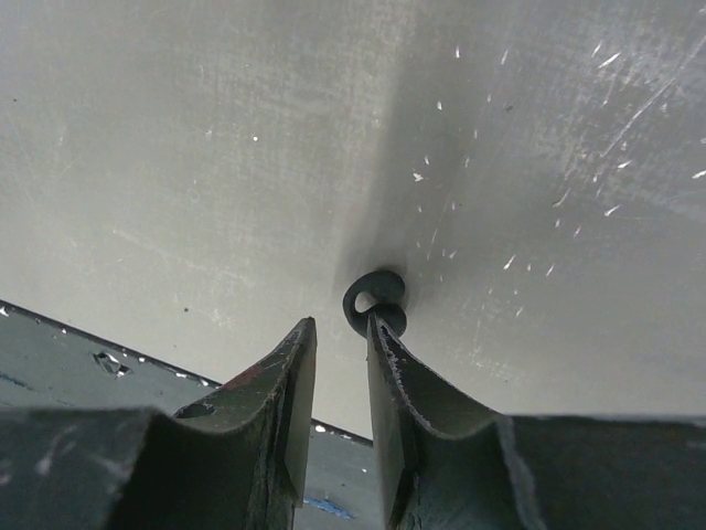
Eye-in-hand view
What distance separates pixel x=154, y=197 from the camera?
16.8 cm
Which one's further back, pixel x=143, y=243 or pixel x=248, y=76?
Pixel x=143, y=243
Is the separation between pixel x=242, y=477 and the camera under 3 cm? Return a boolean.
False
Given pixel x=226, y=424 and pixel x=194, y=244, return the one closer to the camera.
Pixel x=226, y=424
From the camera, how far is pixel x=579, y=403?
16.4 cm
